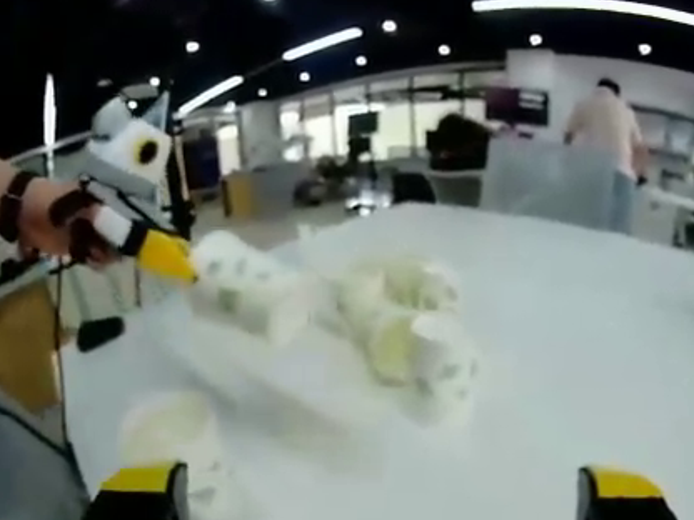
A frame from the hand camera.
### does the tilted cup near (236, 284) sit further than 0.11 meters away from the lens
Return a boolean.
true

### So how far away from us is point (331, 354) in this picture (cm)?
40.0

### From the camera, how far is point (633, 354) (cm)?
31.5

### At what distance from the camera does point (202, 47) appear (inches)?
161.3

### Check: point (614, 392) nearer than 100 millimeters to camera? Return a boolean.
false

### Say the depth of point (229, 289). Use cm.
23.3

